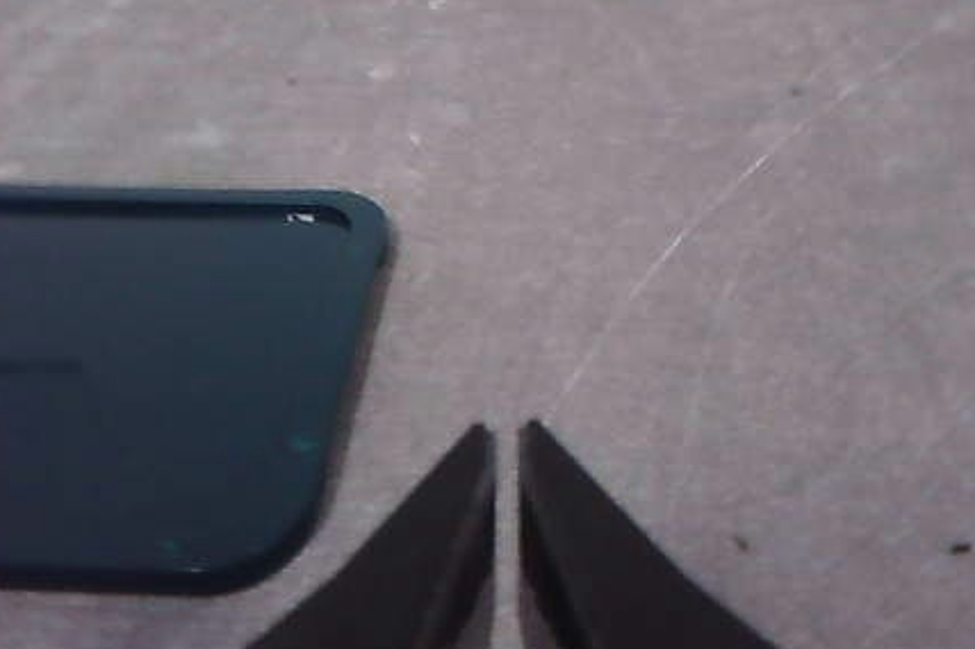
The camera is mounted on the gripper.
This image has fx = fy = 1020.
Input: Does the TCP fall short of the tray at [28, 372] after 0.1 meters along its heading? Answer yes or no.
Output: Yes.
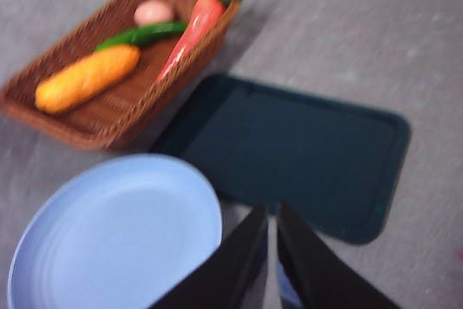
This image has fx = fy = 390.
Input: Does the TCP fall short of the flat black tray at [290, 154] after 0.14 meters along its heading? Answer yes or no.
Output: Yes.
